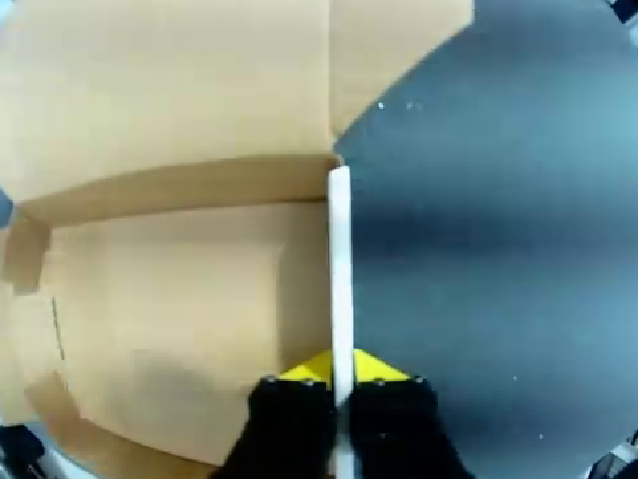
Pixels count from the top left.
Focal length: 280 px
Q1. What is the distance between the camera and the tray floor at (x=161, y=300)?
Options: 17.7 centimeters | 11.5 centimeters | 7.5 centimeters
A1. 11.5 centimeters

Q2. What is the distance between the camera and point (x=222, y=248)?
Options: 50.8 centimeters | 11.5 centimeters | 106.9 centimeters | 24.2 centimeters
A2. 11.5 centimeters

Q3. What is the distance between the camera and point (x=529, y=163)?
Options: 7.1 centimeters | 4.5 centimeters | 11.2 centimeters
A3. 11.2 centimeters

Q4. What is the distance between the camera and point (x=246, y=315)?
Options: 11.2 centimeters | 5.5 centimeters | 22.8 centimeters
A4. 11.2 centimeters

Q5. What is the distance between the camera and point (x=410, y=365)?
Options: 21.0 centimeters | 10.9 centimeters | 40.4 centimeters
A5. 10.9 centimeters

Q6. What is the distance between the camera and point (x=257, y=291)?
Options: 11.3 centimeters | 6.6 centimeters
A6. 11.3 centimeters

